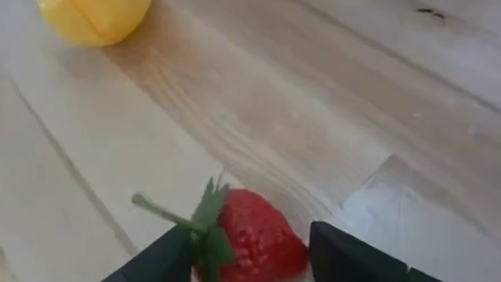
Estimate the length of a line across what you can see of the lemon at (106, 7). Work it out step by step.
Physical size ≈ 4.6 cm
Opposite edges: (39, 7), (148, 7)
Apparent size = 148 − 39 = 109 px
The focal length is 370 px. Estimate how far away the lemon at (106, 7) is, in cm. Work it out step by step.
Distance = focal length × physical size / apparent size = 370 × 4.6 / 109 = 15.6 cm
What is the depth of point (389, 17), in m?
0.148
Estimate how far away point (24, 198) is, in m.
0.156
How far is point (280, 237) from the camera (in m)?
0.108
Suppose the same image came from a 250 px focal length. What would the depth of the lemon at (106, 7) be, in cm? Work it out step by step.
Distance = focal length × physical size / apparent size = 250 × 4.6 / 109 = 10.6 cm
